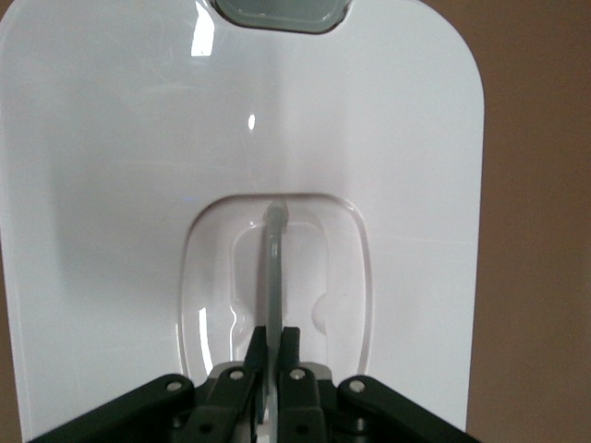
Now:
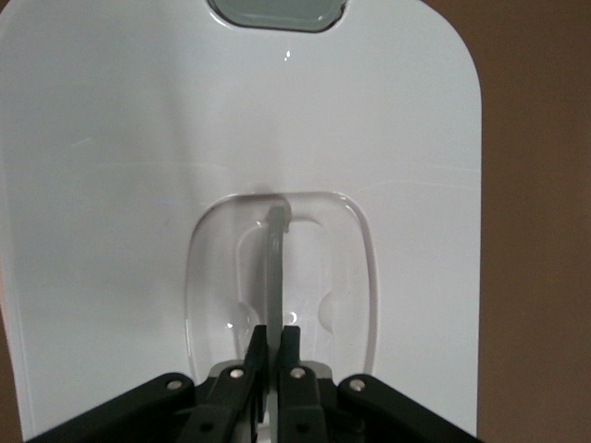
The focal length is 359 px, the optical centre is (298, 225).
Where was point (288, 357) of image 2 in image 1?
on the gripper
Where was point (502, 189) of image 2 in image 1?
[494, 252]
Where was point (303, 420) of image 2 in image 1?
on the gripper
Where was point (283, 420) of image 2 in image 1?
on the gripper
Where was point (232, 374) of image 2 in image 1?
on the gripper
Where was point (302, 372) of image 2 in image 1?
on the gripper
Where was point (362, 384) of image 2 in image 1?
on the gripper
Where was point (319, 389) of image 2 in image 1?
on the gripper
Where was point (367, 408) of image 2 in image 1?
on the gripper
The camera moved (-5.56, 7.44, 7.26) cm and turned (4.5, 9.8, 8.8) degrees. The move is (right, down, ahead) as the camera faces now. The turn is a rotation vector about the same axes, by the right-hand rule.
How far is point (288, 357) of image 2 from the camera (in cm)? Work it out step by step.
In image 1: it moves with the camera, so can't triangulate
Depth ≈ 13.3 cm
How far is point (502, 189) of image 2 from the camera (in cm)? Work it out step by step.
In image 1: (494, 252)
Lens distortion: small
With the camera's turn undone = (494, 252) rotated by (-4.5, -9.8, -8.8) degrees = (425, 254)
Parallax in x = 425 - 502 = -77 px
Pixels from centre = 425 - 298 = 127 px
Depth = (focal length × move right - pixels from centre × move ahead) / parallax = (359 × (-5.56) - 127 × 7.26) / (-77) = (-1996.04 - 922.02) / (-77) = -2918.06 / (-77) = 37.9 cm
